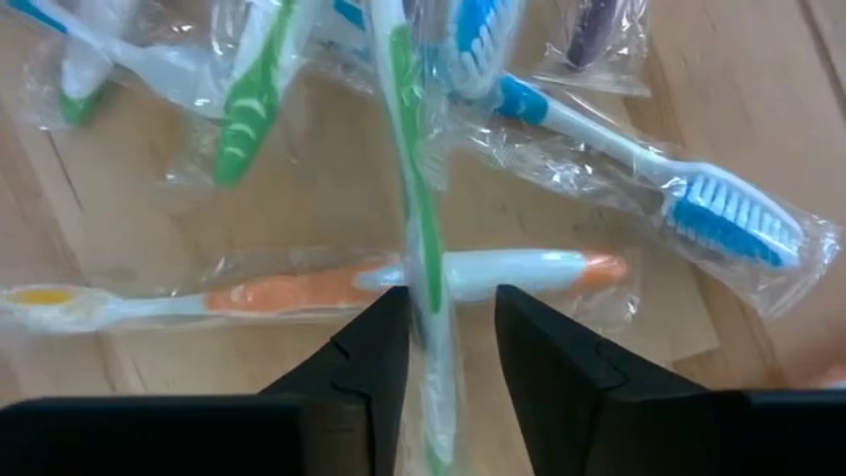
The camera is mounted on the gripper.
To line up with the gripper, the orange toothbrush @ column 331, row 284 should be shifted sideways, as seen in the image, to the right.
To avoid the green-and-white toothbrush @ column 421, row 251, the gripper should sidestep right.
